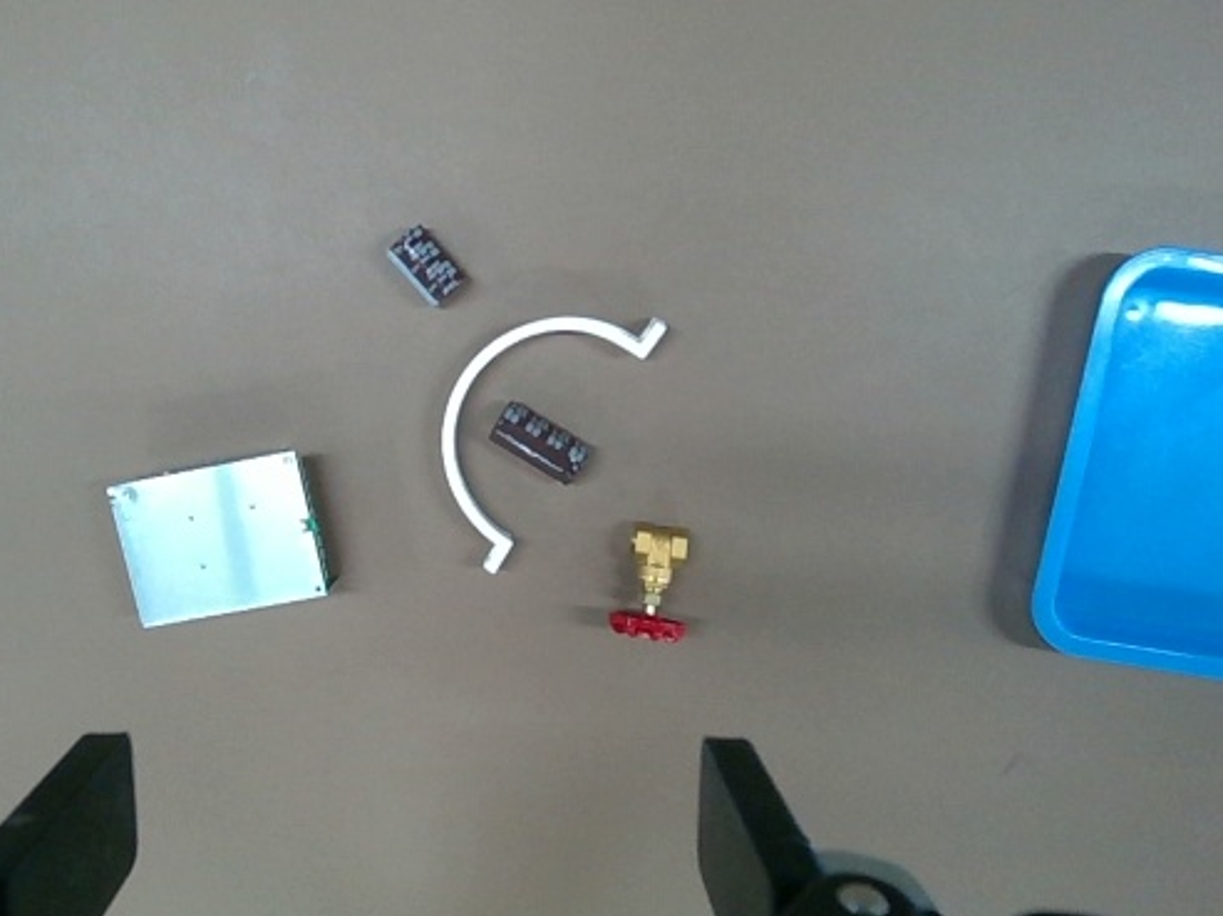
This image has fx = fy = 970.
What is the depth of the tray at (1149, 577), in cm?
61.8
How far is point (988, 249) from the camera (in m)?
0.620
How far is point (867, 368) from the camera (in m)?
0.634
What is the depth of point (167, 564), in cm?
63.7
